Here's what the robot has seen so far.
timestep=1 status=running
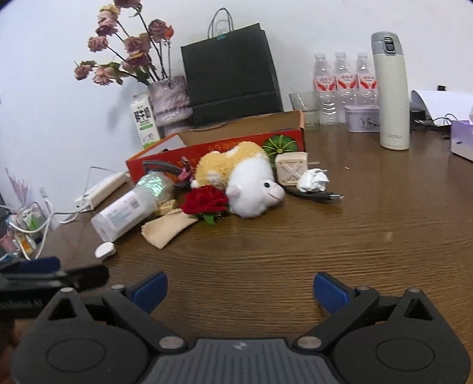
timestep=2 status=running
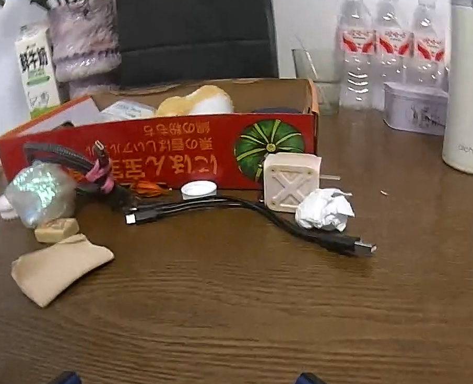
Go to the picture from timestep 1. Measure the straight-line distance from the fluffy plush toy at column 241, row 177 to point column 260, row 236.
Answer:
7.3cm.
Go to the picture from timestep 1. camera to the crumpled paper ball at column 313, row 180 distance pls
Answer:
27.8cm.
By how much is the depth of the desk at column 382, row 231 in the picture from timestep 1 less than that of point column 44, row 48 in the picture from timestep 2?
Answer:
45.9cm.
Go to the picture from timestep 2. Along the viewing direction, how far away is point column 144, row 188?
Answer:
34.5cm.
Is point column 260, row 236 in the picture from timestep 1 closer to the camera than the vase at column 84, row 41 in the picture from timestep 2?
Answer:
Yes.
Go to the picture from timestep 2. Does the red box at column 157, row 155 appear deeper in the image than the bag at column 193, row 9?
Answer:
No.
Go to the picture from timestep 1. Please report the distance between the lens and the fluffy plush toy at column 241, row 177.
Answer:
26.8cm.
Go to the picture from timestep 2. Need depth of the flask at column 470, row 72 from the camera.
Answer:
35.2cm.
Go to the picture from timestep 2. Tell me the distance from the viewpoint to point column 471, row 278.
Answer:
22.1cm.
